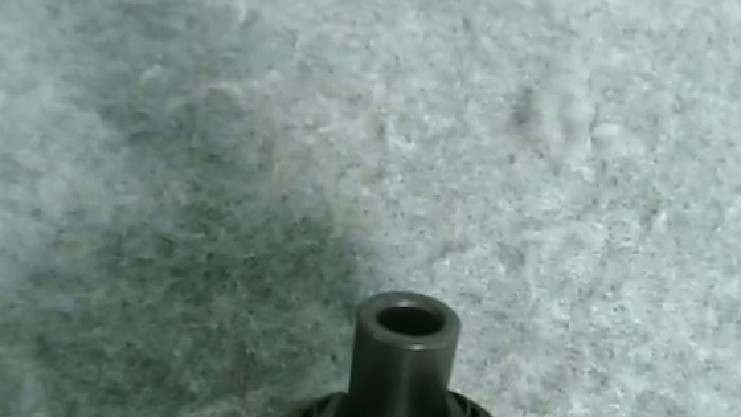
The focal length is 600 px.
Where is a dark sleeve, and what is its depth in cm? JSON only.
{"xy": [404, 377], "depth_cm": 10.8}
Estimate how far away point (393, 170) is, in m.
0.167
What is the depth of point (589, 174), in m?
0.179
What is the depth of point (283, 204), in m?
0.159
